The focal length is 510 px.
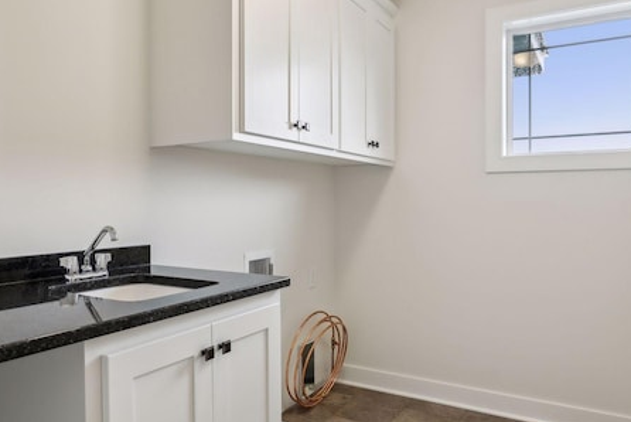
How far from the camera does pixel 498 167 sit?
9.81ft

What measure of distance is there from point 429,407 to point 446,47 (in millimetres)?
2134

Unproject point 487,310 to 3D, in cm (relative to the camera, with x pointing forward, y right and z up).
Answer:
(306, 99, -58)

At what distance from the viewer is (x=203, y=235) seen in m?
2.23

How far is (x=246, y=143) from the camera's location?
6.34ft

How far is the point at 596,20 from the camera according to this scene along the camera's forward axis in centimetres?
290

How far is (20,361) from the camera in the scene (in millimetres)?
1099

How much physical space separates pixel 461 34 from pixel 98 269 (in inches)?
97.5

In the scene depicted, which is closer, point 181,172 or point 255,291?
point 255,291

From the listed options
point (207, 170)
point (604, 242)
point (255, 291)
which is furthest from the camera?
point (604, 242)

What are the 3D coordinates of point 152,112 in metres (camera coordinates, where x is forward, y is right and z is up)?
(1.96, -0.65, 0.39)

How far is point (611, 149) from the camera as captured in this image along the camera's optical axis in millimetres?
2833

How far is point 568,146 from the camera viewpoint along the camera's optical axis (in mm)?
2954

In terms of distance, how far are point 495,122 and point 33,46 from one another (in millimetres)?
2417

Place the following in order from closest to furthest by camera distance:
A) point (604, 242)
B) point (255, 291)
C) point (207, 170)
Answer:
point (255, 291), point (207, 170), point (604, 242)

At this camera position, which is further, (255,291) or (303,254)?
(303,254)

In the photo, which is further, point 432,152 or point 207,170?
point 432,152

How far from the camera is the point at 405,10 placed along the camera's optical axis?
3236 millimetres

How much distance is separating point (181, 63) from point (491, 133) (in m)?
1.89

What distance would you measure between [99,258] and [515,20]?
2.58 m

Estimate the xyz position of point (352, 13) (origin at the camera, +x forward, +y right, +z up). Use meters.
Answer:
(2.66, 0.19, 1.03)

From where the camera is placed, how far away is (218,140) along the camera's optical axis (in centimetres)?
185

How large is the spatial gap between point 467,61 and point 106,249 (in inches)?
91.8
